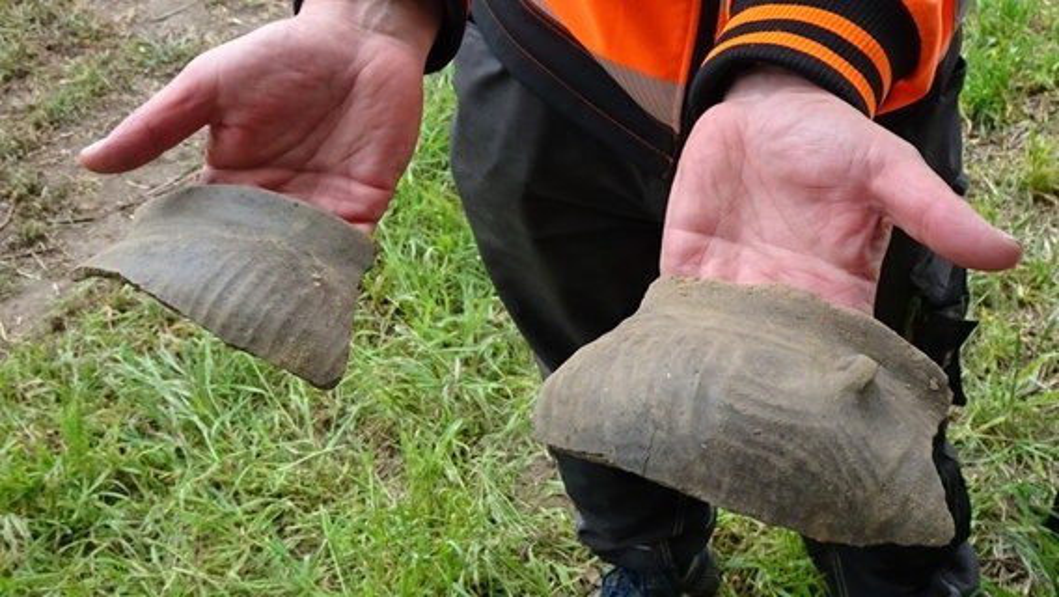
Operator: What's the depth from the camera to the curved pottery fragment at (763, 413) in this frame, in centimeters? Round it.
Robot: 75 centimeters
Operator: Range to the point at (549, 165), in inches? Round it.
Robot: 40 inches
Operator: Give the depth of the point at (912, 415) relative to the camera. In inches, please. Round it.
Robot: 30 inches
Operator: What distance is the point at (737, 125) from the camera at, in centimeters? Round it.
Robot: 84 centimeters
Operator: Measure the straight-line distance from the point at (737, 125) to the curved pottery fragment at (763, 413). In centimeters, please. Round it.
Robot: 15 centimeters
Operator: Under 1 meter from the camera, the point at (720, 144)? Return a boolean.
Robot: true
